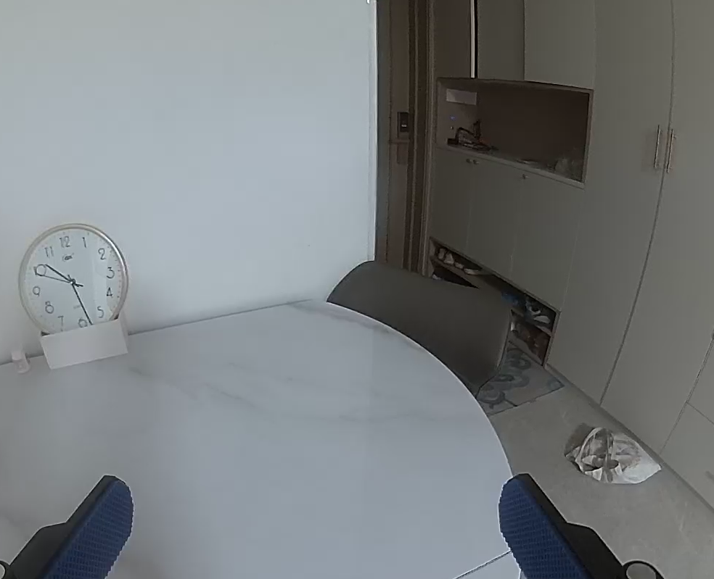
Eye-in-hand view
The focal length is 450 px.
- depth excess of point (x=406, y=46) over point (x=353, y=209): 1.619 metres
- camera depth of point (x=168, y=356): 0.888 metres
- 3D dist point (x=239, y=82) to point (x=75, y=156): 0.379 metres
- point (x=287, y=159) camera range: 0.998 metres
